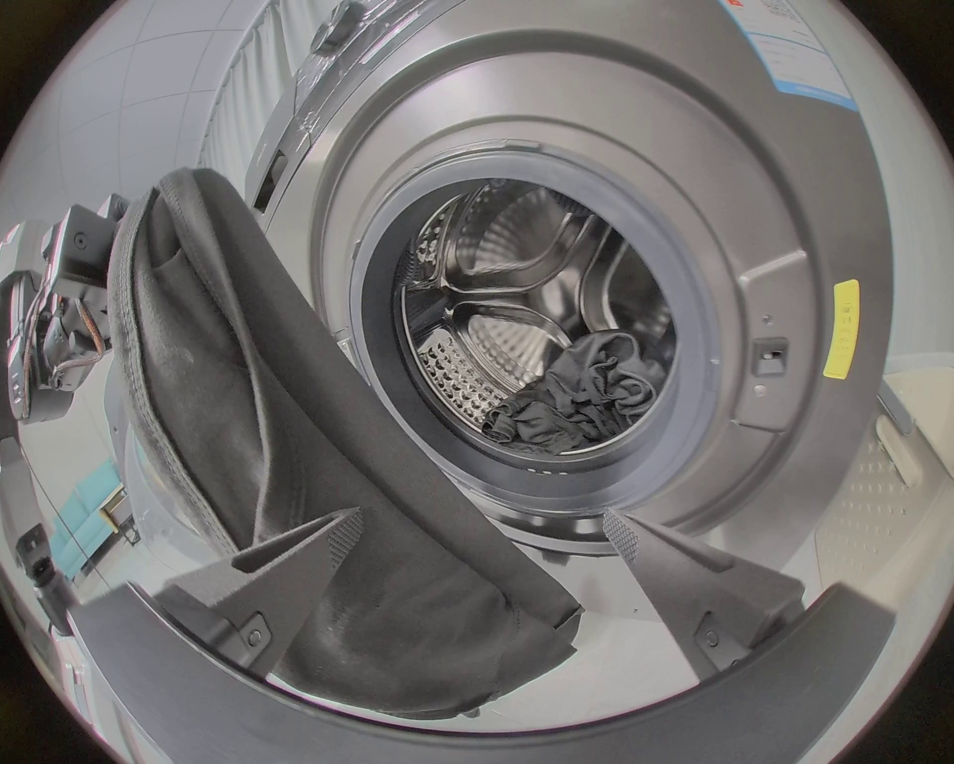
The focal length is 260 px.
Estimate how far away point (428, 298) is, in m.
0.492
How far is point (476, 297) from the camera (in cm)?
51.0
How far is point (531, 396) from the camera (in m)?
0.380
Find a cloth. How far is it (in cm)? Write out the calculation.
Position in the image: (601, 386)
Endpoints: (519, 451), (640, 353)
Span in the image = sqrt((640 - 519)**2 + (451 - 353)**2) = 156 px
Actual span ~ 19.5 cm
Depth = focal length * actual span / span in the image = 260 * 19.5 / 156 = 32.5 cm
